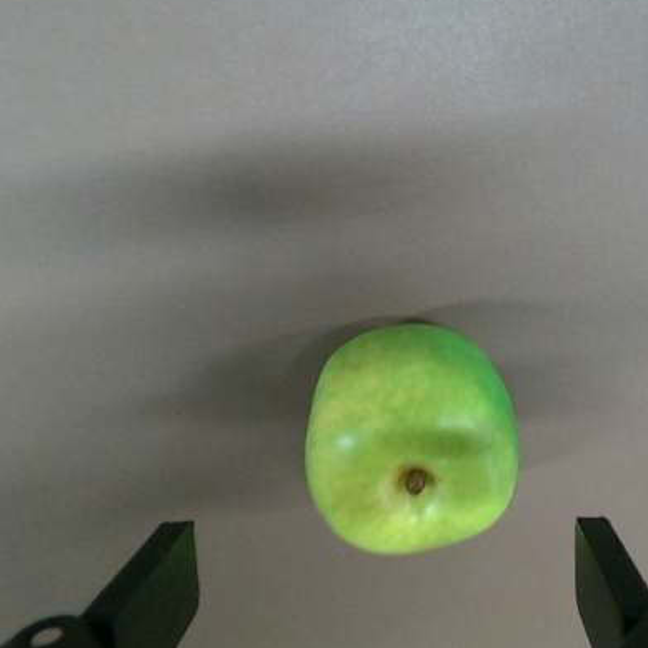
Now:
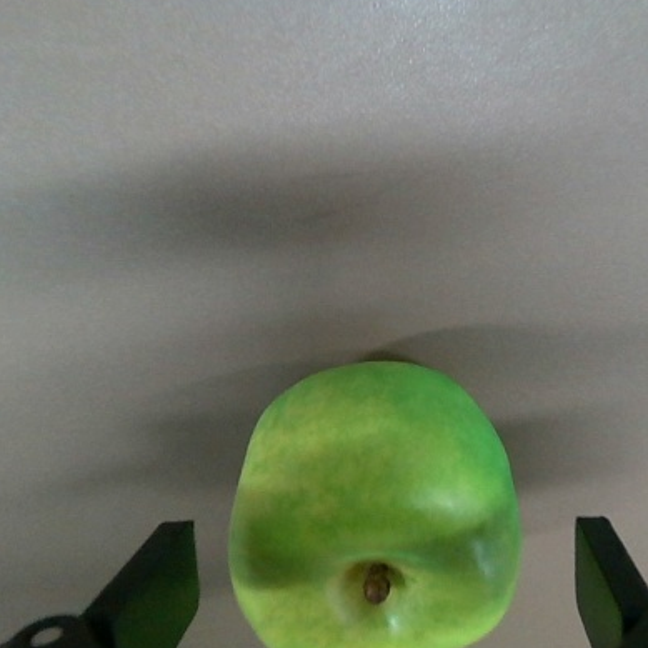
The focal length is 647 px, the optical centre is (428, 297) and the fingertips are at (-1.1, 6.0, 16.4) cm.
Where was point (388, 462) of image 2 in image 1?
[428, 392]
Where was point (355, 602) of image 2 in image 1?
[399, 494]
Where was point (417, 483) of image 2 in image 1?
[448, 408]
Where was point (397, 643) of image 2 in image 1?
[428, 526]
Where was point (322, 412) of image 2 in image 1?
[378, 357]
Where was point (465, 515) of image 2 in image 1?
[481, 432]
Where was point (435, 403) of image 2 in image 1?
[460, 354]
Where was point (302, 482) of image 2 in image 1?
[366, 404]
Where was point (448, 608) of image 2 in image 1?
[466, 499]
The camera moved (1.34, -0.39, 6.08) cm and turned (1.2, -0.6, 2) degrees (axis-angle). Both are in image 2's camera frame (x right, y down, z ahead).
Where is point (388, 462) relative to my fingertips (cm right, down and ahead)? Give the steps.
Match in image 1: (428, 392)
Lens distortion: small
Without the rotation = (428, 392) rotated by (-1.2, 0.6, -2) degrees = (438, 406)
Disparity in y = 406 - 462 = -56 px
Pixels from centre = 406 - 297 = 109 px
Depth = (focal length * move down - pixels from centre * move ahead) / disparity = (647 * (-0.39) - 109 * 6.08) / (-56) = (-252.33 - 662.72) / (-56) = -915.05 / (-56) = 16.3 cm
Right of the camera = (x - centre x) * depth / focal length = (388 - 428) * 16.3 / 647 = -1.0 cm
Down from the camera = (y - centre y) * depth / focal length = (462 - 297) * 16.3 / 647 = 4.2 cm
From the fingertips = (right, down, depth) - fingertips = (-1.0, 4.2, 16.3) - (-1.1, 6.0, 16.4) = (0.1, -1.8, -0.1) cm
Between the fingers? no
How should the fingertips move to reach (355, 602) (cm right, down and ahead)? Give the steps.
Match in image 1: (399, 494)
Lens distortion: small
Without the rotation = (399, 494) rotated by (-1.2, 0.6, -2) degrees = (413, 510)
Disparity in y = 510 - 602 = -92 px
Pixels from centre = 510 - 297 = 213 px
Depth = (focal length * move down - pixels from centre * move ahead) / disparity = (647 * (-0.39) - 213 * 6.08) / (-92) = (-252.33 - 1295.04) / (-92) = -1547.37 / (-92) = 16.8 cm
Right of the camera = (x - centre x) * depth / focal length = (355 - 428) * 16.8 / 647 = -1.9 cm
Down from the camera = (y - centre y) * depth / focal length = (602 - 297) * 16.8 / 647 = 7.9 cm
From the fingertips = (right, down, depth) - fingertips = (-1.9, 7.9, 16.8) - (-1.1, 6.0, 16.4) = (-0.8, 1.9, 0.4) cm
Between the fingers? no
